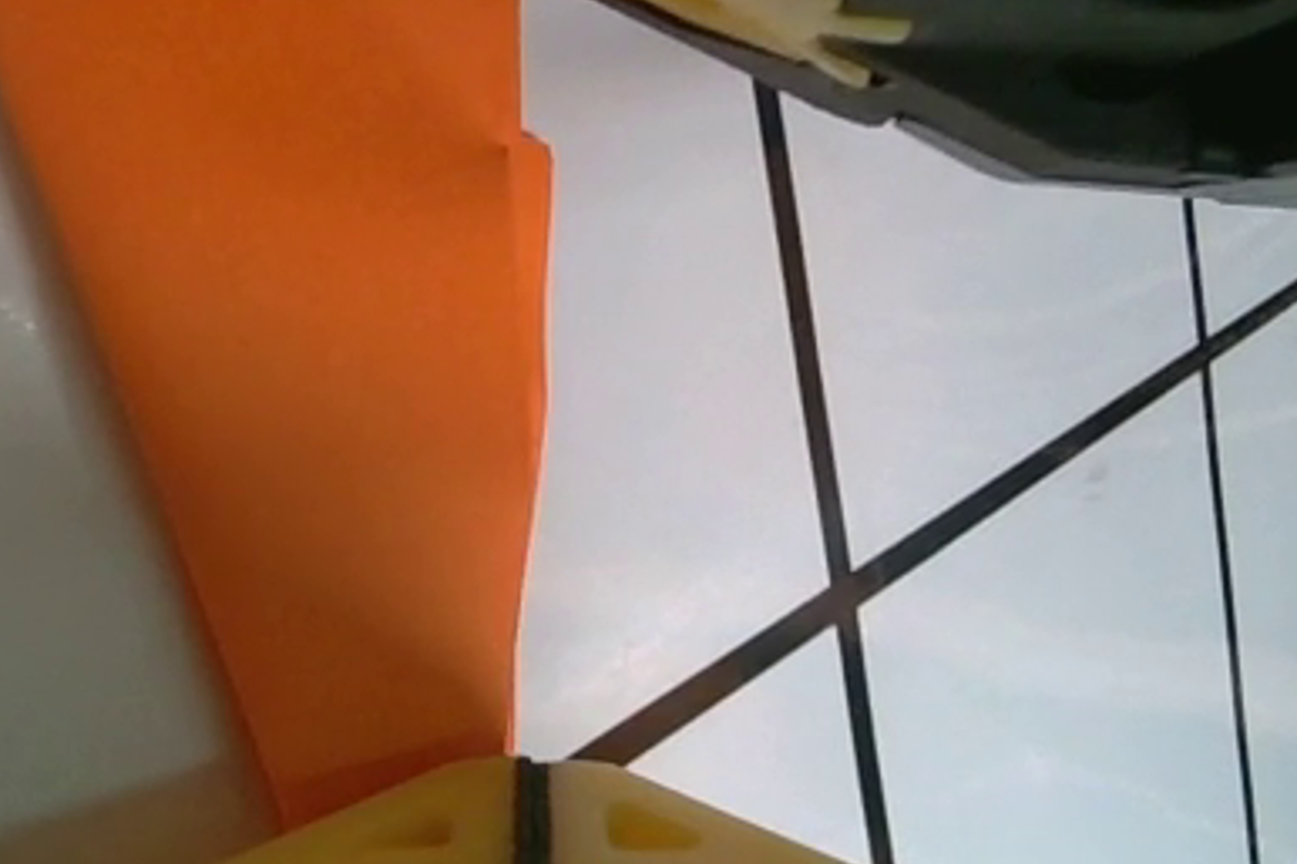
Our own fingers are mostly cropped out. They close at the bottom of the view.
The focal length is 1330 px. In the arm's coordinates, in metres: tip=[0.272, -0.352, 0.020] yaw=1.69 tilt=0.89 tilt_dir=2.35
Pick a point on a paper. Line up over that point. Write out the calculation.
Paper: at (290, 300)
Going straight down, the gripper lands at: (435, 791)
Offset right in the image ≈ -0.016 m
Offset up in the image ≈ 0.037 m
Image right, in the arm's axes = (cos(yaw), sin(yaw)) = (cos(1.69), sin(1.69)) = (-0.119, 0.993)
Image up, in the arm's axes = (-sin(yaw), cos(yaw)) = (-0.993, -0.119)
Move = offset right × image right + offset up × image up = -0.016 × (-0.119, 0.993) + 0.037 × (-0.993, -0.119) = (-0.035, -0.020) m
Goal = tip + move = (0.272, -0.352) + (-0.035, -0.020) = (0.237, -0.372) m
Length of the move = √((-0.035)² + (-0.020)²) = 0.040 m
Lined up before the move (within 0.02 m)? 0.040 ≥ 0.02, so no
